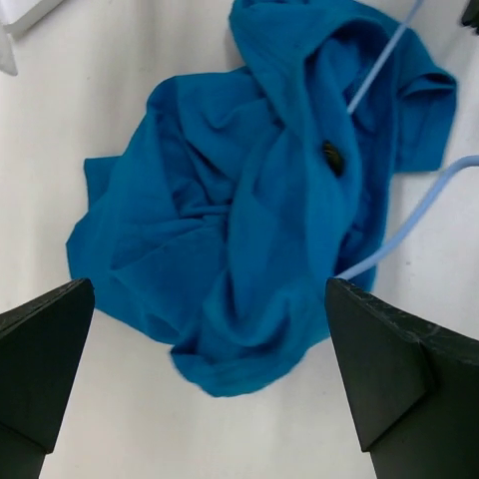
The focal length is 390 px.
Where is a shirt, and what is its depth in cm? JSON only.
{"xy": [239, 200], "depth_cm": 30.3}
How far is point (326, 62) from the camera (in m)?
0.27
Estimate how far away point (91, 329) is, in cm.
44.4
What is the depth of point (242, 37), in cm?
30.6
